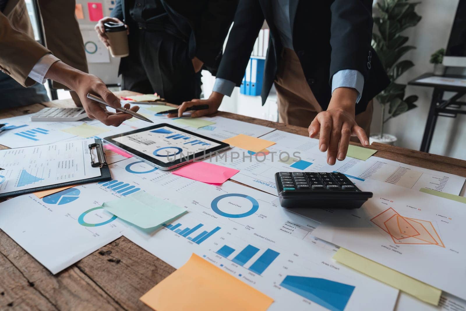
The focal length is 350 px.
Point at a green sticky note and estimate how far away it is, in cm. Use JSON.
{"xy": [144, 210], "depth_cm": 46.4}
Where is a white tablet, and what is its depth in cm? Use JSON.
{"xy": [166, 145], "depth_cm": 67.7}
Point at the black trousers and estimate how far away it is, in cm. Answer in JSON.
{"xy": [160, 67], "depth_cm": 120.1}
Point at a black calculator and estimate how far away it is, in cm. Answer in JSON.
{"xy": [319, 190], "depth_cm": 45.9}
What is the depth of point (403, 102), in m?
1.714
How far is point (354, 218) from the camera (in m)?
0.453
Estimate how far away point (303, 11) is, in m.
0.830
